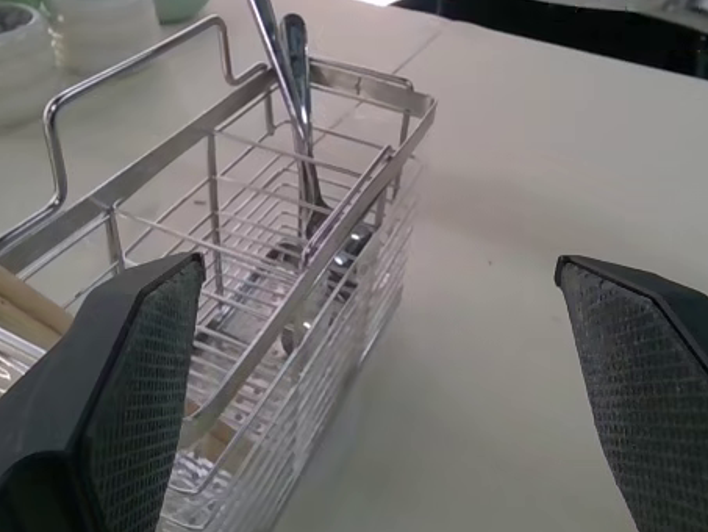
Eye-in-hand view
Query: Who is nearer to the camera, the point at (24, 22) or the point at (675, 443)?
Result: The point at (675, 443).
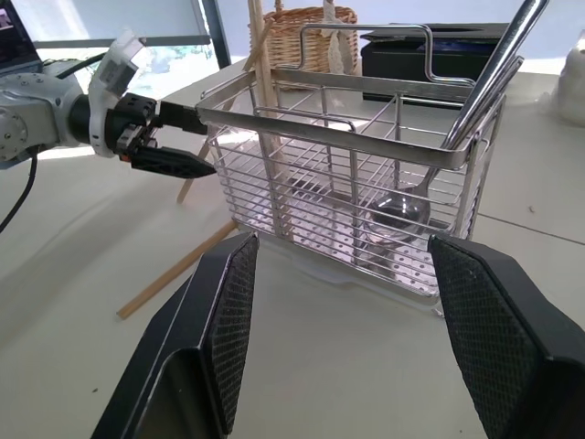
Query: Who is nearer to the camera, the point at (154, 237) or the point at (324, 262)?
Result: The point at (324, 262).
